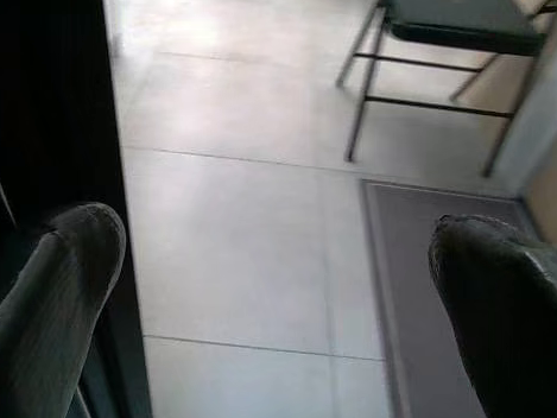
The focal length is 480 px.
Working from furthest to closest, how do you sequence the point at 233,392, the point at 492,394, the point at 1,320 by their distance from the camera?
the point at 233,392
the point at 492,394
the point at 1,320

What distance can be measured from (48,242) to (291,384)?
2.903 feet

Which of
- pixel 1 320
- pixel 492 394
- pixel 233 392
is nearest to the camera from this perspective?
pixel 1 320

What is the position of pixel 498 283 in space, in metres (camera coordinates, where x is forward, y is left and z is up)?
(0.078, -0.035, -0.012)

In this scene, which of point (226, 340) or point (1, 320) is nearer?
point (1, 320)

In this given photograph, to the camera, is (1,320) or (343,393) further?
(343,393)

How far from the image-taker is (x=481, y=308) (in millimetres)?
82

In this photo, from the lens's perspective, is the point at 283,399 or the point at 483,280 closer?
the point at 483,280

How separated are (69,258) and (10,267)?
0.010 m

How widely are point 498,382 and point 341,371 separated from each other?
35.58 inches

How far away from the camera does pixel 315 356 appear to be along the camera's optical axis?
937mm

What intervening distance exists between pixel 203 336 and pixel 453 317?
2.884 ft

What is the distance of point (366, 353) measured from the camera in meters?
0.962

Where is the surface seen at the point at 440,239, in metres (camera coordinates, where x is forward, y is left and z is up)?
(0.098, -0.032, -0.006)

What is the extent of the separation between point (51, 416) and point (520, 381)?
0.068 metres

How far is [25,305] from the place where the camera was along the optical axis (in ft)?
0.211

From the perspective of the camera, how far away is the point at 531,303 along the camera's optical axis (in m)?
0.070

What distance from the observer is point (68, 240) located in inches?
2.79

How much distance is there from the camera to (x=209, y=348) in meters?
0.907

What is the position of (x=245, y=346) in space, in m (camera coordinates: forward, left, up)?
(0.926, 0.065, -0.266)

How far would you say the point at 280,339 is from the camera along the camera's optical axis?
3.120 ft

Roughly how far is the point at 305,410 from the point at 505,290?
866 millimetres

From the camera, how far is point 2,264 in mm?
62
